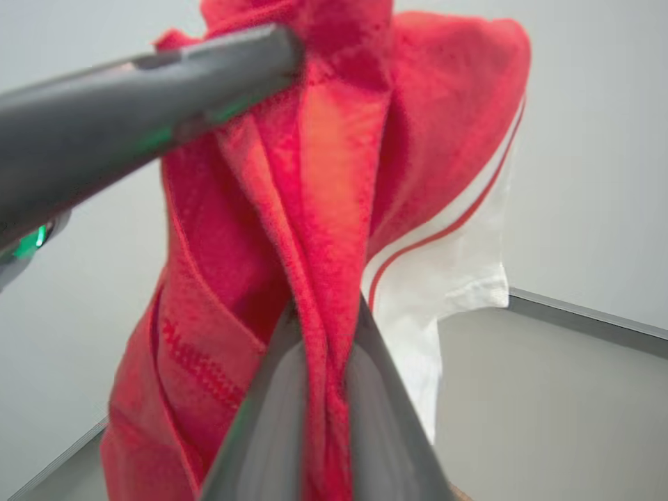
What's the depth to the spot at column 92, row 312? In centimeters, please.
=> 47.5 cm.
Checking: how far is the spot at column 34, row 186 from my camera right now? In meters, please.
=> 0.058 m.
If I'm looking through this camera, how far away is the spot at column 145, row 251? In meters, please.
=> 0.521 m.
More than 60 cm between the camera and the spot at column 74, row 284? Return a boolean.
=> False
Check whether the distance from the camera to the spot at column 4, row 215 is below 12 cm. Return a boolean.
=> True
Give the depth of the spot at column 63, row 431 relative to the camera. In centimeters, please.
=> 48.3 cm.
